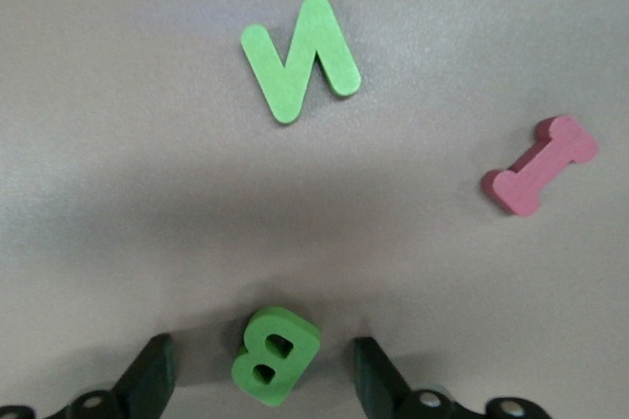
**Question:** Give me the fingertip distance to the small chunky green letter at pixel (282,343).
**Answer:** ~0.021 m

